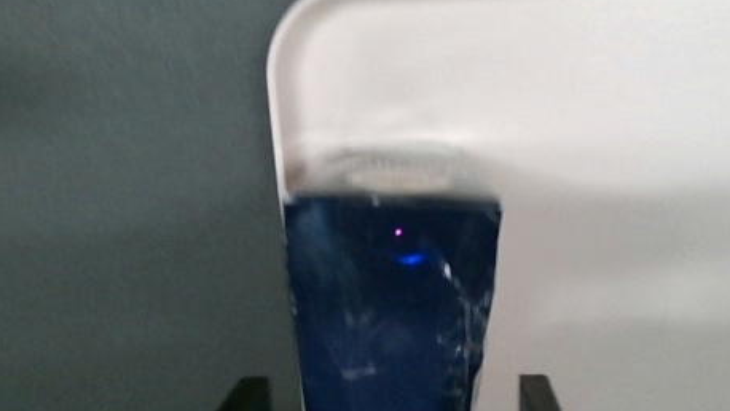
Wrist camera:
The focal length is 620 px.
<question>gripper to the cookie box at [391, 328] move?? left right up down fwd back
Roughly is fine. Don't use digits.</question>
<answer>right: two millimetres, up: twenty-three millimetres, back: fourteen millimetres</answer>
